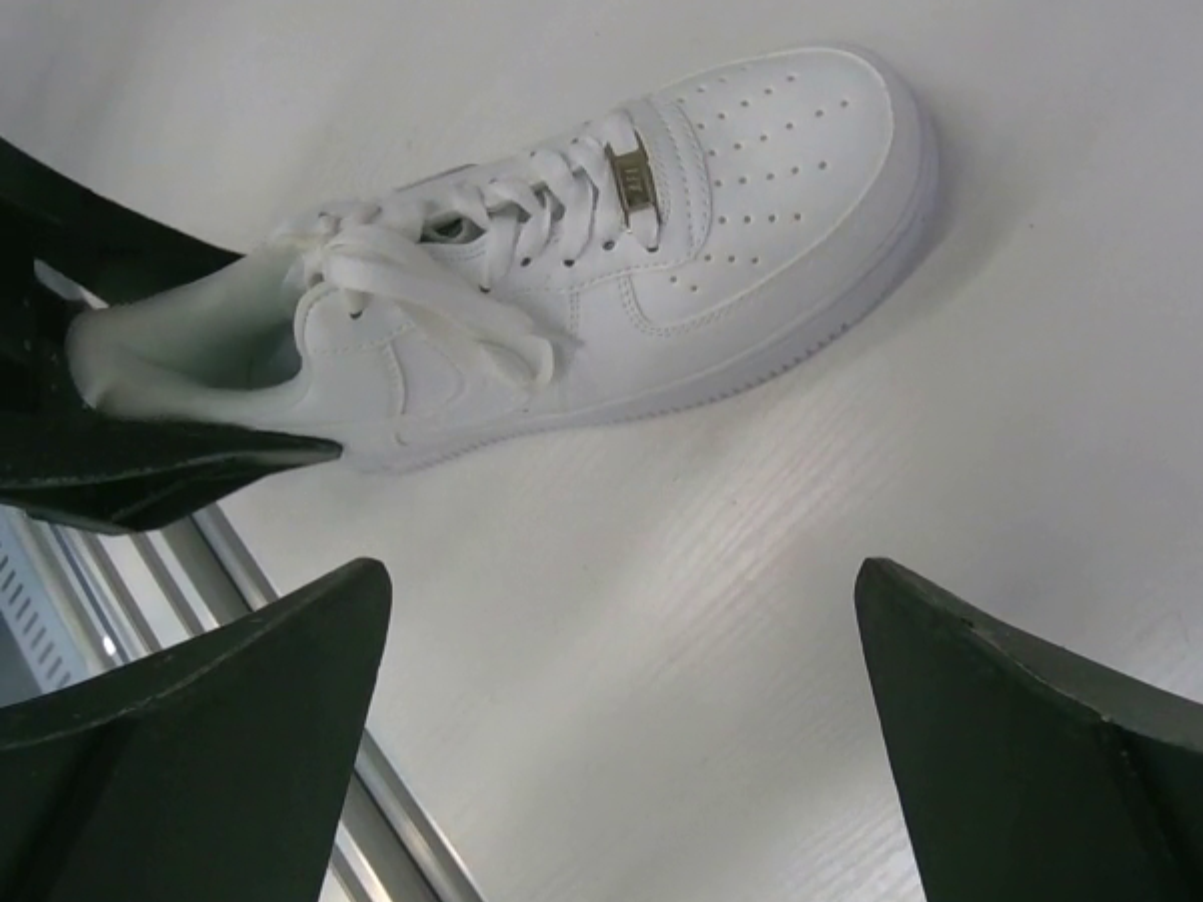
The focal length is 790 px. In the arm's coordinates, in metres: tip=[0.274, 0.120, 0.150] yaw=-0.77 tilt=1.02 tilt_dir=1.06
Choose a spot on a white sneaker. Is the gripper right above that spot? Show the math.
White sneaker: pixel (643, 267)
Where the gripper would land: (773, 566)
Gap right in the picture ≈ -0.027 m
Gap up in the picture ≈ 0.092 m
Picture right, in the arm's axes = (cos(yaw), sin(yaw)) = (cos(-0.77), sin(-0.77)) = (0.718, -0.696)
Picture up, in the arm's axes = (-sin(yaw), cos(yaw)) = (0.696, 0.718)
Move = gap right × picture right + gap up × picture up = -0.027 × (0.718, -0.696) + 0.092 × (0.696, 0.718) = (0.045, 0.085) m
New position = tip + move = (0.274, 0.120) + (0.045, 0.085) = (0.319, 0.205) m
Distance to move = √(0.045² + 0.085²) = 0.096 m
Lined up (within 0.02 m)? 0.096 ≥ 0.02, so no
